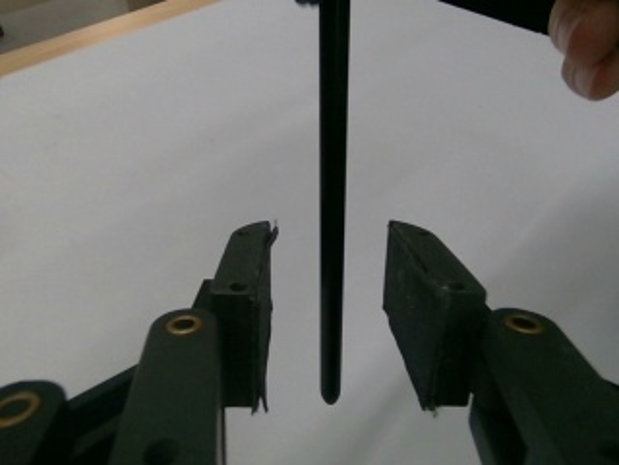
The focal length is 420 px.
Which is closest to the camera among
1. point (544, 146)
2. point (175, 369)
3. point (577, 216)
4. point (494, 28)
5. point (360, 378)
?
point (175, 369)

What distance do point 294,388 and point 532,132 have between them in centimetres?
24.0

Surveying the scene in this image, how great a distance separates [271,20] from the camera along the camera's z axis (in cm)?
41.4

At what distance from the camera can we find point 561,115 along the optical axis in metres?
0.309

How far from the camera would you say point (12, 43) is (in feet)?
5.479

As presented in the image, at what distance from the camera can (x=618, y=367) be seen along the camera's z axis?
18.6 centimetres

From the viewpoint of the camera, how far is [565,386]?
0.190 feet

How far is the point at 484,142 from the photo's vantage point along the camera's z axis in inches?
11.34

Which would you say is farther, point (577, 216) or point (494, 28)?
point (494, 28)

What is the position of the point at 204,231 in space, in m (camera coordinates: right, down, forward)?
(-0.059, -0.001, 0.232)

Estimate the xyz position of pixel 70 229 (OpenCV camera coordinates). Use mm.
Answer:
(-136, -2, 232)

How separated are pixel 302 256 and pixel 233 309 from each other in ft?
0.482

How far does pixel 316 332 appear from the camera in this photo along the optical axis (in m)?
0.194

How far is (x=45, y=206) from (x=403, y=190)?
0.216 m

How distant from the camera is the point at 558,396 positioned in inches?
2.23

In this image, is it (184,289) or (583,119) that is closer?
(184,289)

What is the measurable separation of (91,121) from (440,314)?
30.6 centimetres

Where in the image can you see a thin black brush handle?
[335, 194]
